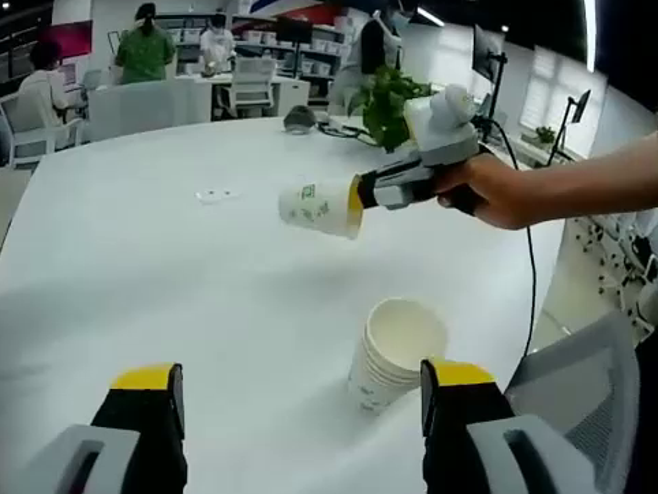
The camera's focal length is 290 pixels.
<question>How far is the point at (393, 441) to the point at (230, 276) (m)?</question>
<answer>0.301 metres</answer>
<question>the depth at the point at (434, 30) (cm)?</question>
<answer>445.2 centimetres</answer>
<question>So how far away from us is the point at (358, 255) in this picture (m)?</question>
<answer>0.481 metres</answer>
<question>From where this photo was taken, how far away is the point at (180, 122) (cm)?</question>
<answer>92.3 centimetres</answer>
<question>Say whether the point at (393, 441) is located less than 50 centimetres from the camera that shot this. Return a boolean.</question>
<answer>true</answer>
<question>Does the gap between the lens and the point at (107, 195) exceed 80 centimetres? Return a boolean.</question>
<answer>false</answer>
